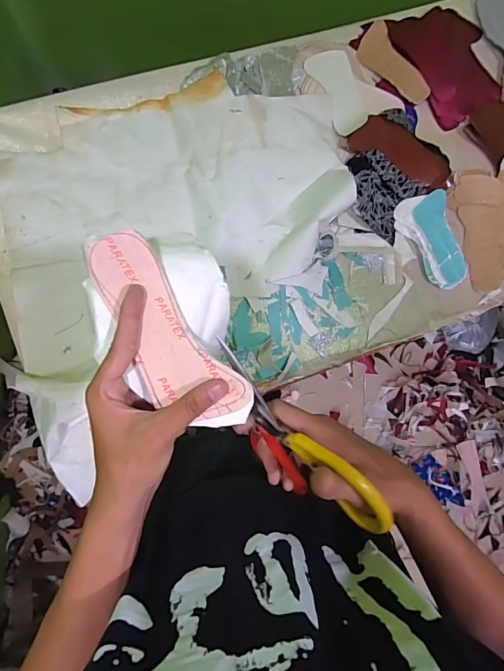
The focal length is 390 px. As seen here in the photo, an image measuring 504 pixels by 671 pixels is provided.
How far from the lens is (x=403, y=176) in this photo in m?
0.712

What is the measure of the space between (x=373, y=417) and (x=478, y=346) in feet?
1.496

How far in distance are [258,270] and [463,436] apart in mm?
1301

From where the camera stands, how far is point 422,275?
72.6 centimetres

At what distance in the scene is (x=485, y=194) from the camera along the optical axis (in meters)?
0.725

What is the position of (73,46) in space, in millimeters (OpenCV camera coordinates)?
(-561, -910, 1219)

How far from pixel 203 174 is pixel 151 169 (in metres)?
0.092

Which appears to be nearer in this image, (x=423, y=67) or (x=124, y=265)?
(x=124, y=265)

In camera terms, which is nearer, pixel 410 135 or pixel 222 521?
pixel 222 521

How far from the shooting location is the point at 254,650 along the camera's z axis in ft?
0.717

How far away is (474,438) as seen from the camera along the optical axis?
153.3 cm

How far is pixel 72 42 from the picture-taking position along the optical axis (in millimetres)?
1210

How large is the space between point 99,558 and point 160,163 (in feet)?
2.003

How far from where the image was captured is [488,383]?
60.64 inches

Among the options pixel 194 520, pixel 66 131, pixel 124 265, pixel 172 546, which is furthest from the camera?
pixel 66 131

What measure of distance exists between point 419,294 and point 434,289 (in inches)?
1.14

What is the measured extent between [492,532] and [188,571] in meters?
1.685

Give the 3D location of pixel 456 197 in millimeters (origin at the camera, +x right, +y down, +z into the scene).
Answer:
(389, -262, 739)

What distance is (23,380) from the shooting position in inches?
23.21

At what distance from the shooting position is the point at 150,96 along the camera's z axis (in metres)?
0.686

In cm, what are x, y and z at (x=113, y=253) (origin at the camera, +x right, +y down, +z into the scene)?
(-10.3, -6.2, 29.0)

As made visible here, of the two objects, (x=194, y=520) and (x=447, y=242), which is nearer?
(x=194, y=520)

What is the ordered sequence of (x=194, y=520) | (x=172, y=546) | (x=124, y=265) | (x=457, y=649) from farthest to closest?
(x=194, y=520) > (x=172, y=546) > (x=124, y=265) > (x=457, y=649)
